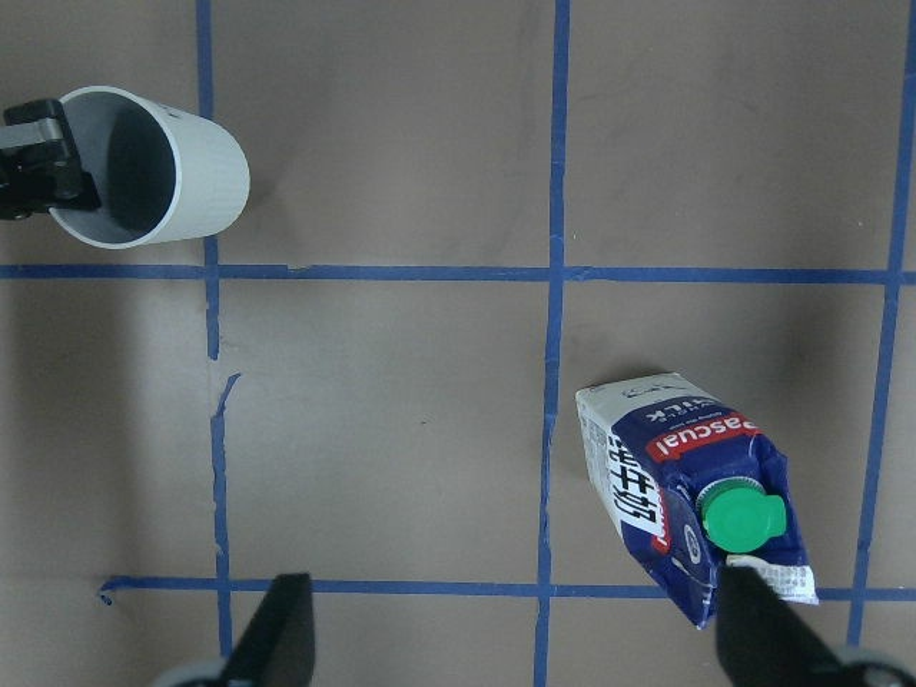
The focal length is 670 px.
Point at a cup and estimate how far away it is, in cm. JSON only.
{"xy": [150, 175], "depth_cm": 43.7}
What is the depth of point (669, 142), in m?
0.450
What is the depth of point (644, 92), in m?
0.445
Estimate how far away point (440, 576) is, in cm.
50.0
